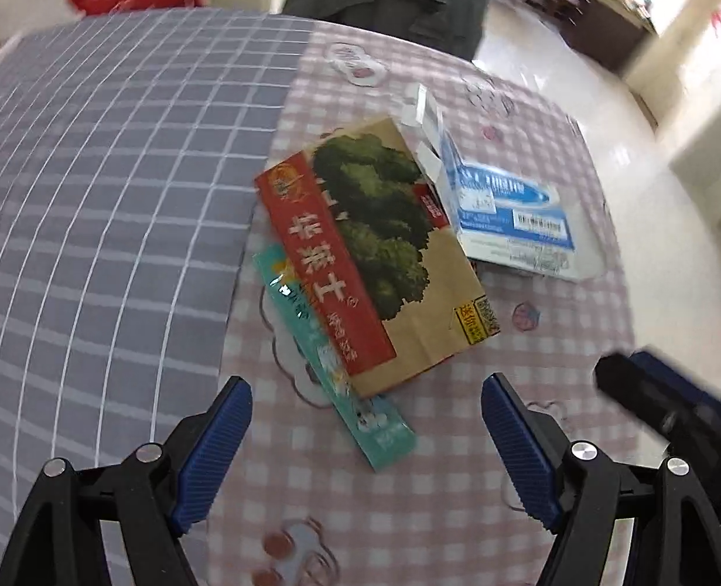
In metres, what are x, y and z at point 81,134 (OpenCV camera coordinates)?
(-0.273, -0.152, 0.249)

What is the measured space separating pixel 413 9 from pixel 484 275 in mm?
899

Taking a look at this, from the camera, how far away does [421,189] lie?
21.0 centimetres

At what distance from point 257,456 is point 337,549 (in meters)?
0.072

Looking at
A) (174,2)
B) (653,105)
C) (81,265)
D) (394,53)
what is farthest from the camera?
(653,105)

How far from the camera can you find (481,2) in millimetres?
675

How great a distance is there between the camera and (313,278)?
0.649ft

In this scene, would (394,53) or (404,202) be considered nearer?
(404,202)

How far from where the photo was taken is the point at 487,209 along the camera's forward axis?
0.266 metres

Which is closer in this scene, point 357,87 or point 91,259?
point 91,259

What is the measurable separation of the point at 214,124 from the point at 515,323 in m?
0.296

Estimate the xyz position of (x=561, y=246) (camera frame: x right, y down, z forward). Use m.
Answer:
(0.150, -0.034, 0.239)

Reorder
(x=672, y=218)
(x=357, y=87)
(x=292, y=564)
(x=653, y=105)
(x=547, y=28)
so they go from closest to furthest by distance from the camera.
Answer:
1. (x=292, y=564)
2. (x=357, y=87)
3. (x=672, y=218)
4. (x=653, y=105)
5. (x=547, y=28)

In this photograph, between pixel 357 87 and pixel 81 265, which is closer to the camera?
pixel 81 265

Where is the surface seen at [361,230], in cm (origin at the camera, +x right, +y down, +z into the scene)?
(0.0, -3.6, 20.3)

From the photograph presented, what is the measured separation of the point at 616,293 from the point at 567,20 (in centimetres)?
407.1

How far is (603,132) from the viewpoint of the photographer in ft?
6.019

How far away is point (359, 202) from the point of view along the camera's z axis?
0.207 meters

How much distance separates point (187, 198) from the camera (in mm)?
241

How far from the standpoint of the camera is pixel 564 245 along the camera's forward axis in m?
0.240

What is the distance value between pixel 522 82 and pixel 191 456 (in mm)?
2470

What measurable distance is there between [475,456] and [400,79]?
36.6cm

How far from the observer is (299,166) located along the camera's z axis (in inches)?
8.38
